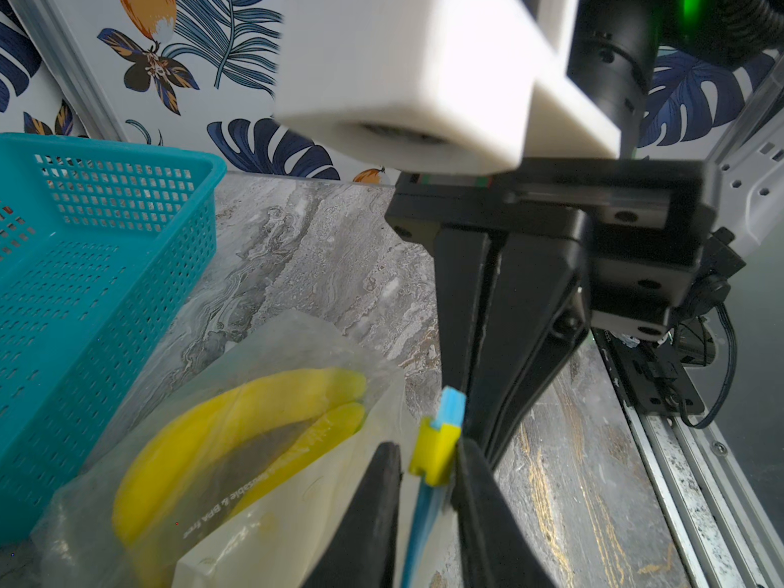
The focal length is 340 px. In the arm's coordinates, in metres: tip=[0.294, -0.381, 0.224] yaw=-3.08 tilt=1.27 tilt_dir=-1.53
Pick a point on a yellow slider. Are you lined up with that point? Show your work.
Yellow slider: at (432, 450)
Going straight down, the gripper lands at: (430, 460)
Gap right in the image ≈ -0.001 m
Gap up in the image ≈ -0.001 m
Image right, in the arm's axes = (cos(yaw), sin(yaw)) = (cos(-3.08), sin(-3.08)) = (-0.998, -0.062)
Image up, in the arm's axes = (-sin(yaw), cos(yaw)) = (0.062, -0.998)
Move = gap right × image right + gap up × image up = -0.001 × (-0.998, -0.062) + (-0.001) × (0.062, -0.998) = (0.001, 0.001) m
Target = tip + move = (0.294, -0.381) + (0.001, 0.001) = (0.295, -0.380) m
Distance to move = √(0.001² + 0.001²) = 0.001 m
Lined up (within 0.02 m)? 0.001 < 0.02, so yes
